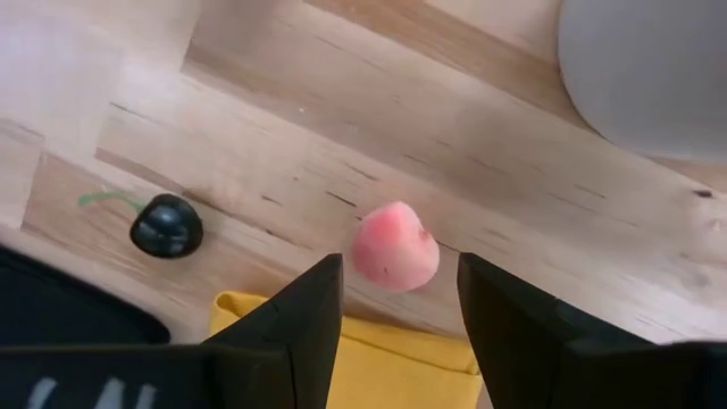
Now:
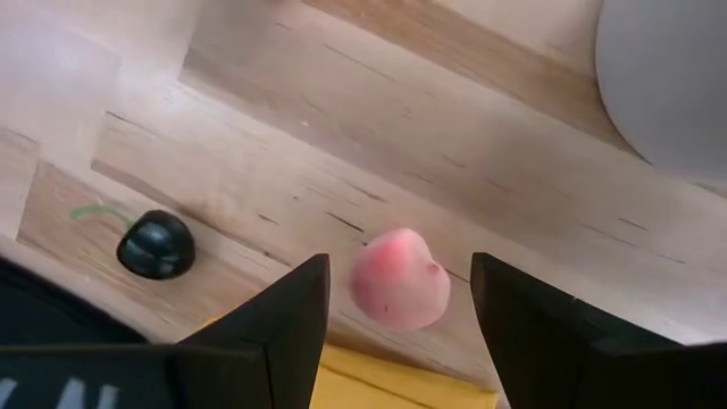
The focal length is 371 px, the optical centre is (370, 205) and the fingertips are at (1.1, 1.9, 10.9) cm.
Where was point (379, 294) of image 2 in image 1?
[379, 261]
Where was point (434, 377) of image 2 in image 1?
[426, 338]
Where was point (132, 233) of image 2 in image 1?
[144, 215]
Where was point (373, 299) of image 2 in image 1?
[372, 264]
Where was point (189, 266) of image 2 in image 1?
[197, 245]
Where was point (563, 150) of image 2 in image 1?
[533, 129]
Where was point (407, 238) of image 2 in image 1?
[400, 211]
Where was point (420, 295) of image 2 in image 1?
[415, 260]
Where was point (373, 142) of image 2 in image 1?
[367, 126]
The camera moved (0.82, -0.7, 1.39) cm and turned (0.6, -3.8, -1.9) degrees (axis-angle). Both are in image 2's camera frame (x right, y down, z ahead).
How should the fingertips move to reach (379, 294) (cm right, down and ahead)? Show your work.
In image 1: (379, 261)
Lens distortion: small
Without the rotation = (379, 261) rotated by (-0.6, 3.8, 1.9) degrees = (402, 266)
Parallax in y = 266 - 294 = -28 px
Pixels from centre = 266 - 205 = 61 px
Depth = (focal length * move down - pixels from centre * move ahead) / parallax = (371 * (-0.7) - 61 * 1.39) / (-28) = (-259.7 - 84.79) / (-28) = -344.49 / (-28) = 12.3 cm
Right of the camera = (x - centre x) * depth / focal length = (379 - 370) * 12.3 / 371 = 0.3 cm
Down from the camera = (y - centre y) * depth / focal length = (294 - 205) * 12.3 / 371 = 3.0 cm
From the fingertips = (right, down, depth) - fingertips = (0.3, 3.0, 12.3) - (1.1, 1.9, 10.9) = (-0.8, 1.1, 1.4) cm
Between the fingers? maybe
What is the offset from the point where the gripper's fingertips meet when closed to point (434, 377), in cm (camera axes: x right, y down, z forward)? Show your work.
In image 1: (426, 338)
Lens distortion: small
Without the rotation = (426, 338) rotated by (-0.6, 3.8, 1.9) degrees = (447, 346)
Parallax in y = 346 - 377 = -31 px
Pixels from centre = 346 - 205 = 141 px
Depth = (focal length * move down - pixels from centre * move ahead) / parallax = (371 * (-0.7) - 141 * 1.39) / (-31) = (-259.7 - 195.99) / (-31) = -455.69 / (-31) = 14.7 cm
Right of the camera = (x - centre x) * depth / focal length = (434 - 370) * 14.7 / 371 = 2.5 cm
Down from the camera = (y - centre y) * depth / focal length = (377 - 205) * 14.7 / 371 = 6.8 cm
From the fingertips = (right, down, depth) - fingertips = (2.5, 6.8, 14.7) - (1.1, 1.9, 10.9) = (1.4, 4.9, 3.8) cm
Between the fingers? no
